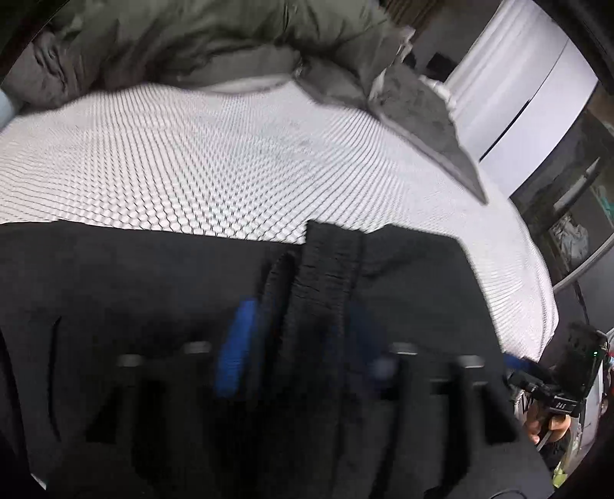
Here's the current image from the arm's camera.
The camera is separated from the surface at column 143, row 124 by 0.256 meters.
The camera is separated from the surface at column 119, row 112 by 0.254 meters.
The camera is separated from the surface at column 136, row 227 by 0.178 meters.
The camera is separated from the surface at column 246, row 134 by 0.332 meters.
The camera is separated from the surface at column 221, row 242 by 0.200 meters.
